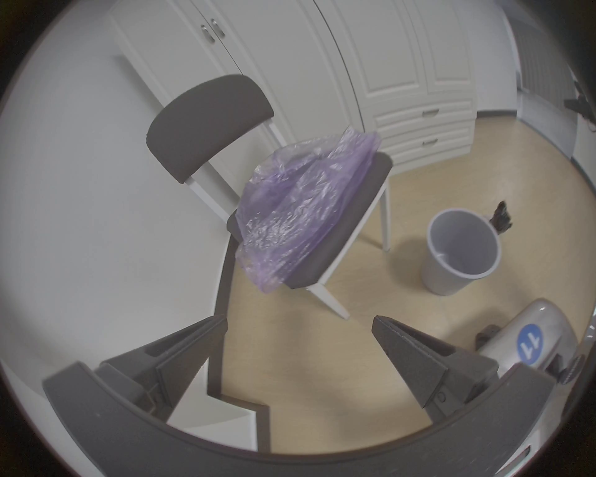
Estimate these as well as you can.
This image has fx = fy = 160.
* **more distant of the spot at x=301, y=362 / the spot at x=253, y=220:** the spot at x=301, y=362
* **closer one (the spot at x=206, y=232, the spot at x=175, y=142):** the spot at x=175, y=142
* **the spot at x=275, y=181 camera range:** 370 mm
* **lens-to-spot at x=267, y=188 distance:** 347 mm
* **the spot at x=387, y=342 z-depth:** 70 mm
